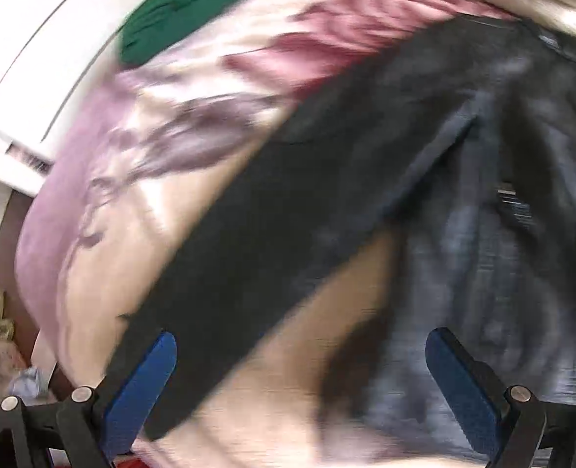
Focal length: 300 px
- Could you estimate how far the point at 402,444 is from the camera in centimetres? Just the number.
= 17.3
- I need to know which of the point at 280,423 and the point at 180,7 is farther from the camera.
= point at 180,7
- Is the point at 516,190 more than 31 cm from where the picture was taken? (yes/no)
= no
